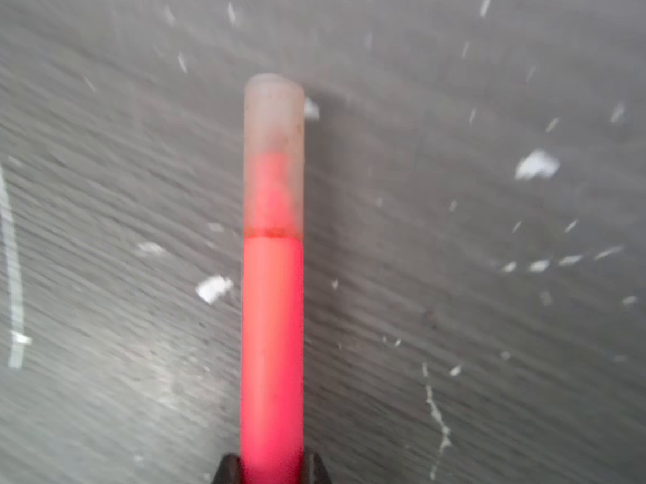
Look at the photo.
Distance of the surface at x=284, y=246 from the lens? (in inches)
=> That's 4 inches.
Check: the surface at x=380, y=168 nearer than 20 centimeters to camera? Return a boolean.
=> true
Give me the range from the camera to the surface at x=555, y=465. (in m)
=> Somewhere near 0.12 meters.
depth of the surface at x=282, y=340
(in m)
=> 0.09 meters from the camera.
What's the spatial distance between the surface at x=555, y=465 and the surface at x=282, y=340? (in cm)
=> Roughly 9 centimeters.
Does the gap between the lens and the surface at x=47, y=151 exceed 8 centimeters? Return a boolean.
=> true
